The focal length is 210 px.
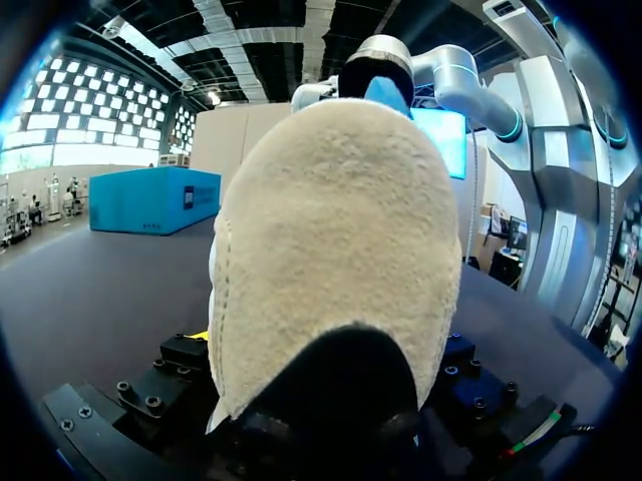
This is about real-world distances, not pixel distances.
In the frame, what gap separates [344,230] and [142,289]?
22.3 cm

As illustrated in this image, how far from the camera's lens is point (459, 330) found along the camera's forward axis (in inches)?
6.20

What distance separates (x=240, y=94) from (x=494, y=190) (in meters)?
6.612

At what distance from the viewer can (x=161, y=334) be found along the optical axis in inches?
4.45

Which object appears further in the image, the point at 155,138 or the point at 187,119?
the point at 187,119

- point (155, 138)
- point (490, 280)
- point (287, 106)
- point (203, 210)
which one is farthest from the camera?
point (155, 138)

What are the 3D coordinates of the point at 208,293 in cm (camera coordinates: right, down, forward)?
(-10.9, 4.7, 18.5)

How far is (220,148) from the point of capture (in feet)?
7.141

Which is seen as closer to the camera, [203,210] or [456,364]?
[456,364]

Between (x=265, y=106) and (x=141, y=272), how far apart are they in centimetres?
247.2

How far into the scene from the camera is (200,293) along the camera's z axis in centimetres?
18.2

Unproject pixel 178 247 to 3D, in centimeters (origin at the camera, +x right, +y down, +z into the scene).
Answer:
(-23.7, 0.2, 30.0)

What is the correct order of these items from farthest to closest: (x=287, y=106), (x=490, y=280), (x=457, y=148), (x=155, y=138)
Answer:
(x=155, y=138) > (x=287, y=106) > (x=457, y=148) > (x=490, y=280)

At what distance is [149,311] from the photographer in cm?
13.3

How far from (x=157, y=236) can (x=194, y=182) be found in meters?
0.181

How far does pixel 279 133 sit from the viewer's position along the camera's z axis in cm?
4.9

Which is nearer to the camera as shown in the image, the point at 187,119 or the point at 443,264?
the point at 443,264

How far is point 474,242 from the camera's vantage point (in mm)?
2388

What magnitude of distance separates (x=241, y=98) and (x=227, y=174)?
15.184ft

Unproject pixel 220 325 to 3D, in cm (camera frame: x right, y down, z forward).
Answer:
(-2.5, 2.0, 4.7)

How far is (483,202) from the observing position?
2.411 metres

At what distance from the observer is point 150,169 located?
12.13 inches

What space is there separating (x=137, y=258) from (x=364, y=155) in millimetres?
331
